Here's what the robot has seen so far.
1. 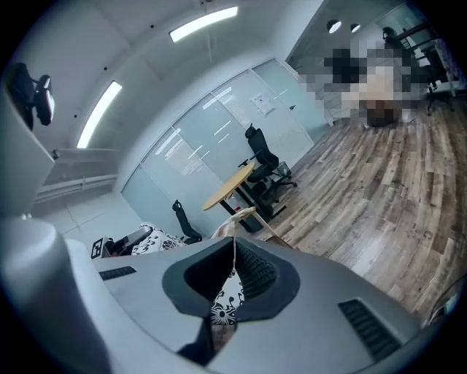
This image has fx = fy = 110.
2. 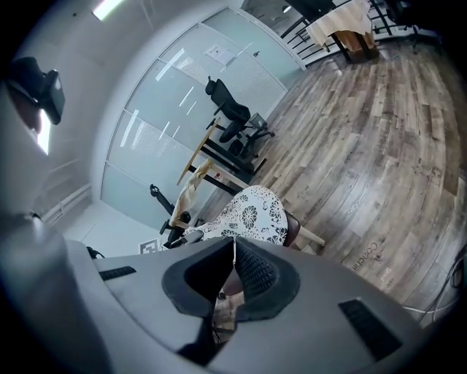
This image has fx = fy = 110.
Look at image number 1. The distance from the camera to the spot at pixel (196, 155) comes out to 217 centimeters.
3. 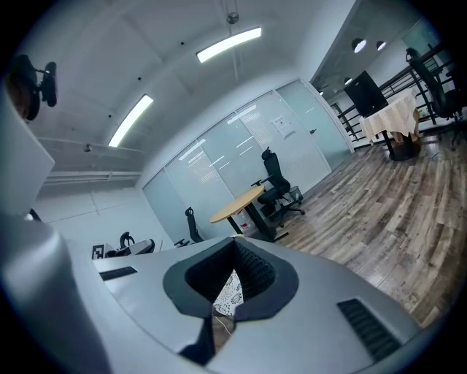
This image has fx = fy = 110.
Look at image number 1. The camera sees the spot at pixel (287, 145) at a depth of 221 centimeters.
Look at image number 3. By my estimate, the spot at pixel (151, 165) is 265 centimeters from the camera.
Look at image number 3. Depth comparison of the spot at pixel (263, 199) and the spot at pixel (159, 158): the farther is the spot at pixel (159, 158).
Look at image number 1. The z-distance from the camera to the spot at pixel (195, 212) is 237 centimeters.
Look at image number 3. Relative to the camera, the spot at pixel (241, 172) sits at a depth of 235 centimeters.
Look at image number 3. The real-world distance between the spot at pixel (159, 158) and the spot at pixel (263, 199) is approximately 278 centimeters.
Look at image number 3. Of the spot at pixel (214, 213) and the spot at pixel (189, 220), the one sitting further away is the spot at pixel (214, 213).
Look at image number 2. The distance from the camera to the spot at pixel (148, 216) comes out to 222 centimeters.
